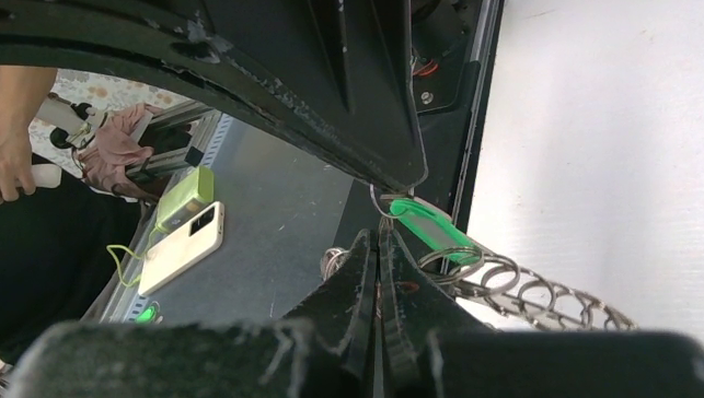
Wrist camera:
[INFO] the spot at pixel column 230, row 105 depth: 12.3 centimetres
[INFO] point-to-point distance the spot at pixel column 50, row 101–the spot at pixel column 516, row 183: 90.7 centimetres
[INFO] the spot at pixel column 325, row 214 depth (from camera): 53.2 centimetres
[INFO] how much farther the spot at pixel column 50, row 101 is than the spot at pixel column 516, row 183: 53.6 centimetres
